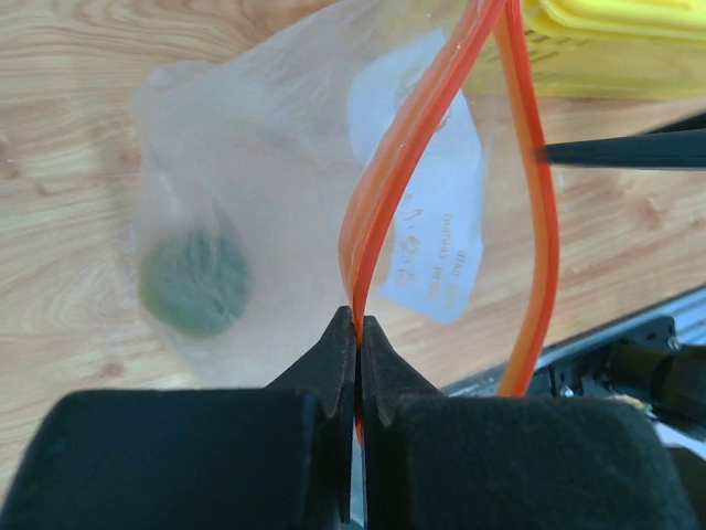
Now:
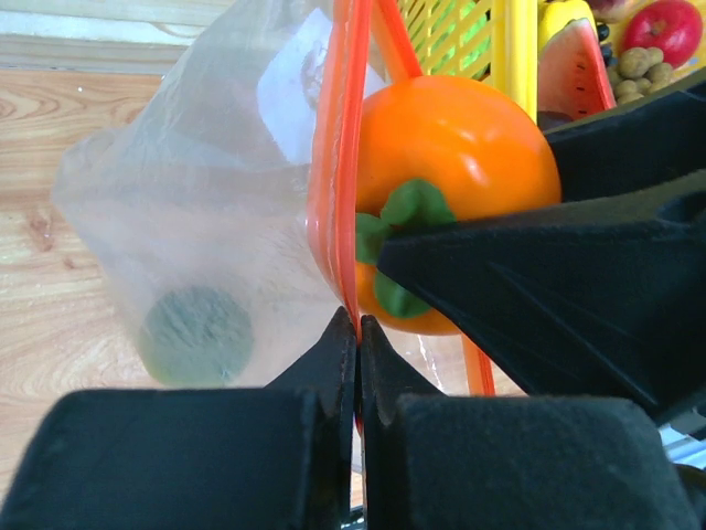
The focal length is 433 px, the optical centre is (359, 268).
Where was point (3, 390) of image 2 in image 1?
[1, 328]
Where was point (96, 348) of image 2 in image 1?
[89, 278]
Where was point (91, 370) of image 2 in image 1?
[88, 301]
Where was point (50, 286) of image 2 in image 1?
[26, 216]
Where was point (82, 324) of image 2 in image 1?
[69, 254]
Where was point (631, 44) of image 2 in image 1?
out of view
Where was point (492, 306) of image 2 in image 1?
moved
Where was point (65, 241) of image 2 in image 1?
[32, 165]
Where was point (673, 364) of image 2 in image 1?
out of view
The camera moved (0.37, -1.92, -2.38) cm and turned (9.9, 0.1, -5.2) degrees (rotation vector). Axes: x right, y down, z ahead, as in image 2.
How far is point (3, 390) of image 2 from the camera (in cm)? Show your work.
In image 1: (1, 328)
Lens distortion: small
Without the rotation = (1, 328) rotated by (-9.9, -0.1, 5.2) degrees = (-20, 372)
Disparity in x = -20 − 3 = -23 px
Pixels from centre = -20 − 359 = -379 px
Depth = (focal length × move right − pixels from centre × move ahead) ÷ disparity = (433 × 0.37 − (-379) × (-2.38)) ÷ (-23) = (160.21 − 902.02) ÷ (-23) = -741.81 ÷ (-23) = 32.3 cm
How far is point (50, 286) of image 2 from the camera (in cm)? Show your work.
In image 1: (26, 216)
Lens distortion: small
Without the rotation = (26, 216) rotated by (-9.9, -0.1, 5.2) degrees = (31, 261)
Disparity in y = 261 − 286 = -25 px
Pixels from centre = 261 − 268 = -7 px
Depth = (focal length × move down − pixels from centre × move ahead) ÷ disparity = (433 × (-1.92) − (-7) × (-2.38)) ÷ (-25) = (-831.36 − 16.66) ÷ (-25) = -848.02 ÷ (-25) = 33.9 cm
